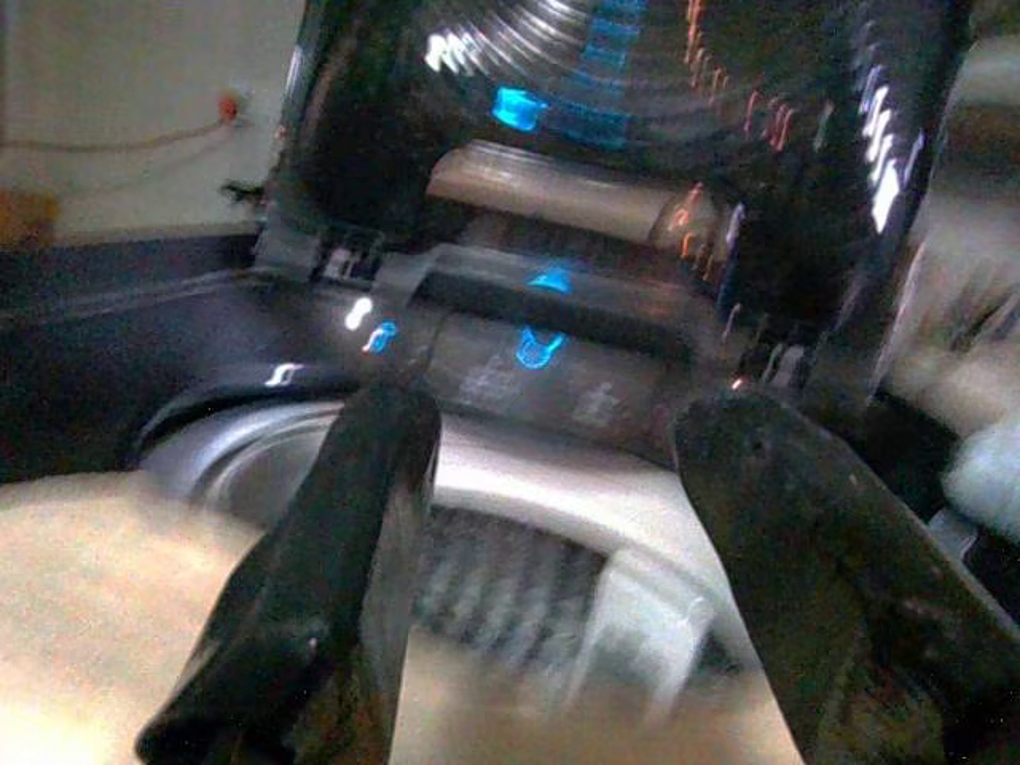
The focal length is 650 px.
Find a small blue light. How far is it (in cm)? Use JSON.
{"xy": [518, 107], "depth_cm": 50.9}
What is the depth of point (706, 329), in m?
0.531
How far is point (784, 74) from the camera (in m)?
0.474
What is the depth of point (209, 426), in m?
0.459
